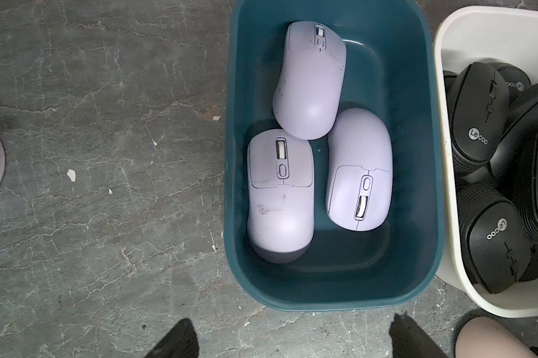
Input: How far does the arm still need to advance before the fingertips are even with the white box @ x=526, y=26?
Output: About 23.8cm
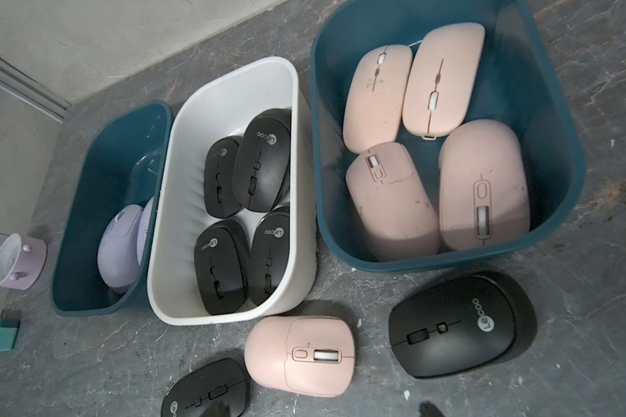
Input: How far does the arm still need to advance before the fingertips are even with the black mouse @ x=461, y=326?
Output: About 9.7cm
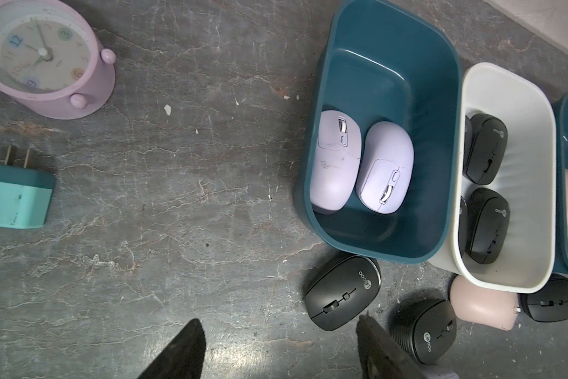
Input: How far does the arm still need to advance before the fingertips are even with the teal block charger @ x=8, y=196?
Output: About 10.2cm
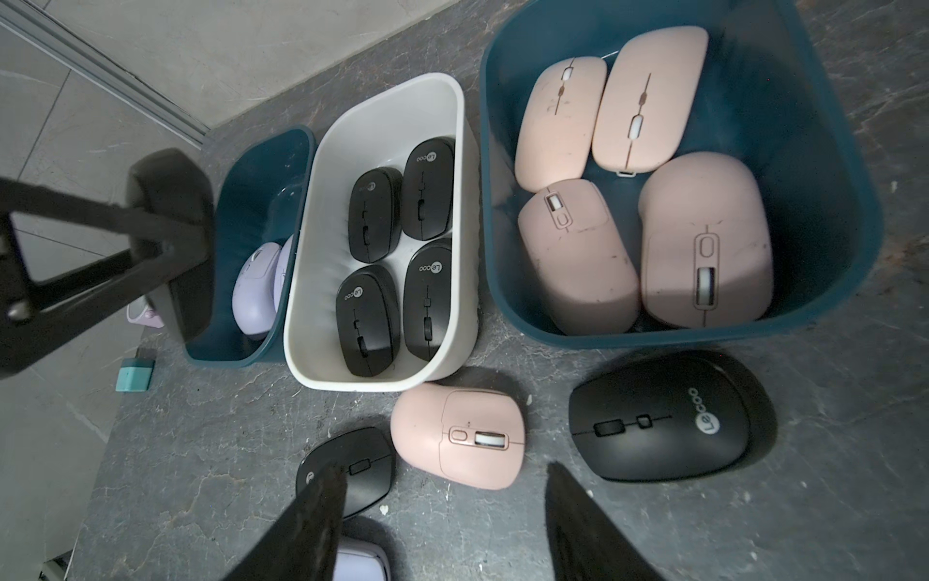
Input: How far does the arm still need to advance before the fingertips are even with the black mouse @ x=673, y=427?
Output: About 5.9cm
